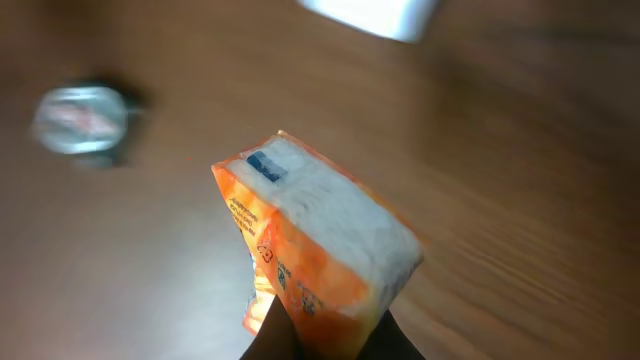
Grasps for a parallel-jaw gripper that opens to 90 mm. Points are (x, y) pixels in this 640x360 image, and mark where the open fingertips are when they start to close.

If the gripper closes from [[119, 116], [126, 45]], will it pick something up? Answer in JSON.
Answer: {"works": false, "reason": "finger_hits_object"}

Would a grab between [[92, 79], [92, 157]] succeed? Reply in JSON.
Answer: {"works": true}

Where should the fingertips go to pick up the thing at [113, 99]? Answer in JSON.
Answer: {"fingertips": [[90, 75], [91, 162]]}

